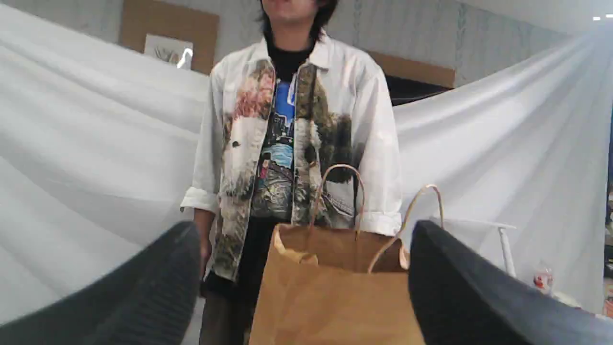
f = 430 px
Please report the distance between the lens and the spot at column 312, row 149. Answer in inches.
~31.2 in
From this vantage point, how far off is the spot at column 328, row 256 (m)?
~0.582 m
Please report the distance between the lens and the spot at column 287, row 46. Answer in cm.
~83.7 cm
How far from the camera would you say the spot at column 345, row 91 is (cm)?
~81.7 cm
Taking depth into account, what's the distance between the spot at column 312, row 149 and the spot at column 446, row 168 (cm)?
~90.6 cm
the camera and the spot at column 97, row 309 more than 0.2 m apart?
no
